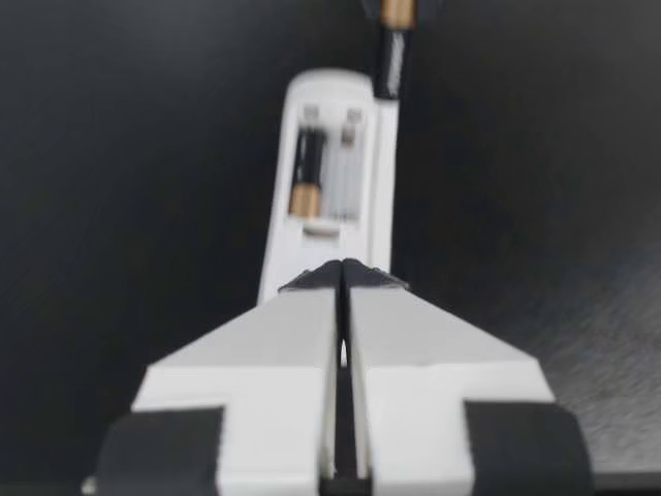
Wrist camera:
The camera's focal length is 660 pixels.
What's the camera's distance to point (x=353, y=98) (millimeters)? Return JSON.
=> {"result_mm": 305}
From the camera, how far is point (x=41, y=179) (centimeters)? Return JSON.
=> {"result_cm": 30.9}
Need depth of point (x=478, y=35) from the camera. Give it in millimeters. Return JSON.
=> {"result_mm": 350}
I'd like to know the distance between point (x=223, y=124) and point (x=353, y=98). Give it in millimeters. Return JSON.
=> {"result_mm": 67}
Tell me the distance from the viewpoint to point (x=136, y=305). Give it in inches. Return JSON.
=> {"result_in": 11.2}
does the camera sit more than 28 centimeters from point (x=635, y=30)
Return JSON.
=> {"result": true}
